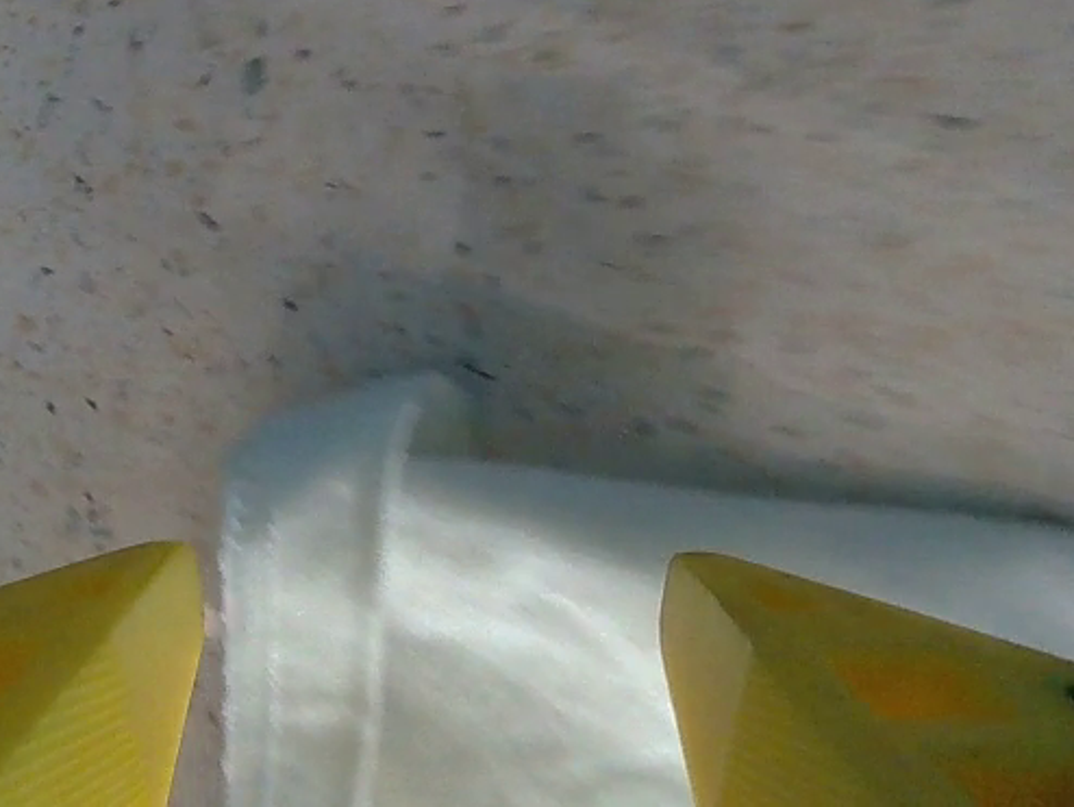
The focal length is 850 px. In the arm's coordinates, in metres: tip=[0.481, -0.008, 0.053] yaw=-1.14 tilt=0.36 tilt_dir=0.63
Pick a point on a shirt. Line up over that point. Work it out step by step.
Shirt: at (375, 634)
Where the gripper would land: (445, 496)
Offset right in the image: about -0.011 m
Offset up in the image: about -0.025 m
Image right, in the arm's axes = (cos(yaw), sin(yaw)) = (cos(-1.14), sin(-1.14)) = (0.418, -0.909)
Image up, in the arm's axes = (-sin(yaw), cos(yaw)) = (0.909, 0.418)
Move = offset right * image right + offset up * image up = -0.011 * (0.418, -0.909) + (-0.025) * (0.909, 0.418) = (-0.027, 0.000) m
New position = tip + move = (0.481, -0.008) + (-0.027, 0.000) = (0.454, -0.008) m
Distance to move = sqrt((-0.027)^2 + 0.000^2) = 0.027 m
Lined up before moving (within 0.02 m)? 0.027 >= 0.02, so no
